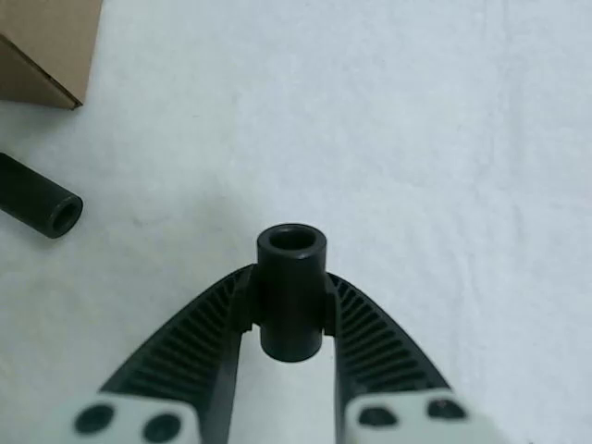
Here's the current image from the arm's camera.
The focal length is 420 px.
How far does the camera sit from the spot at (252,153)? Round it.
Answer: 0.17 m.
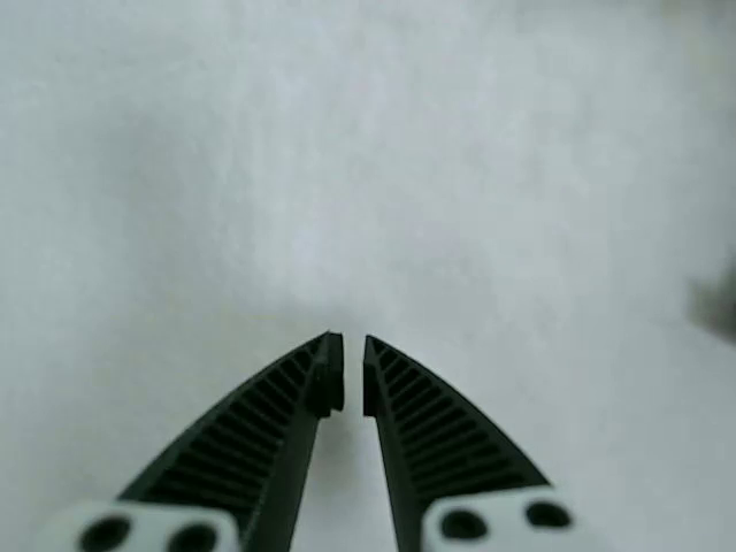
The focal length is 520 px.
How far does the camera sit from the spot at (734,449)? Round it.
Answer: 0.12 m.
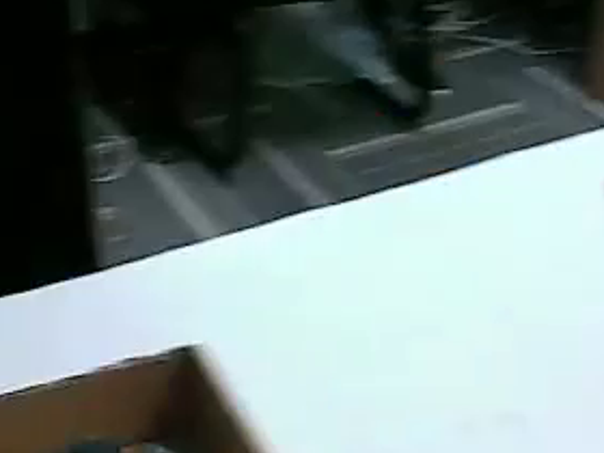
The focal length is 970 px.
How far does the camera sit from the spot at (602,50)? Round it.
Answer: 2.06 m.
